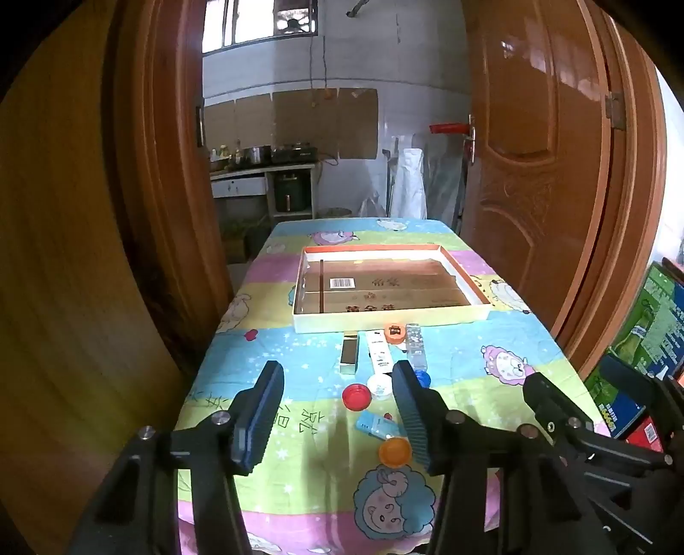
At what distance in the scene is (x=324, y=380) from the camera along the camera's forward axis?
29.5cm

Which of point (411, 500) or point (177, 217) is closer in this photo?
point (411, 500)

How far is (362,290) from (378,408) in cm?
22.2

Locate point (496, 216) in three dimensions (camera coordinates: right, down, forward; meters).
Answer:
(0.633, -0.330, 0.885)

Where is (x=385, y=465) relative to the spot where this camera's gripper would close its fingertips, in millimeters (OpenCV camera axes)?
(43, 118, 72)

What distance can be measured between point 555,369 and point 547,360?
0.021m

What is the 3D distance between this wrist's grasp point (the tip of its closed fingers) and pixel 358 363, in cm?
19.5

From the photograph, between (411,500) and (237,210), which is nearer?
(411,500)

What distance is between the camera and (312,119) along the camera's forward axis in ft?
6.031

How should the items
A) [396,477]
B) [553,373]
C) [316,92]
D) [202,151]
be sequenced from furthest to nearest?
[316,92]
[202,151]
[553,373]
[396,477]

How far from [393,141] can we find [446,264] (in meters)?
1.955

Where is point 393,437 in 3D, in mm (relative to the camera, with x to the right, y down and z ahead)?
(52, 132, 221)

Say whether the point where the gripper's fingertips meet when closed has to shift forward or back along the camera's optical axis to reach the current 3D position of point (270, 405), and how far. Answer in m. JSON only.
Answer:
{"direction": "back", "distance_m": 0.040}

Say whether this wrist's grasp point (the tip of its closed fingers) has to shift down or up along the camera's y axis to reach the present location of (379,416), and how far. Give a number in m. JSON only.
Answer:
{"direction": "down", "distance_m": 0.082}

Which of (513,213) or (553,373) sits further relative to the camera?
(513,213)

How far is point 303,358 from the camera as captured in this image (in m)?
0.322

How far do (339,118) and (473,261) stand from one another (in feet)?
6.391

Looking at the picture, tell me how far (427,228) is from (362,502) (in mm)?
725

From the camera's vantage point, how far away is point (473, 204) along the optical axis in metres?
1.084

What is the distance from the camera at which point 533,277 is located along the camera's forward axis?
0.665 meters

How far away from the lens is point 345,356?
1.005 feet

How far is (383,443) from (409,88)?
2502 mm

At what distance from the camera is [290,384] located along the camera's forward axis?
289 millimetres

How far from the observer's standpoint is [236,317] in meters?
0.389

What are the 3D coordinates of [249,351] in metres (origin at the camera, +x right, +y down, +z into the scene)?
(-0.119, 0.071, 0.330)

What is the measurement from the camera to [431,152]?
195.4cm

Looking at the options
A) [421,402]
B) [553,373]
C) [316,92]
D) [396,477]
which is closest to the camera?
[421,402]
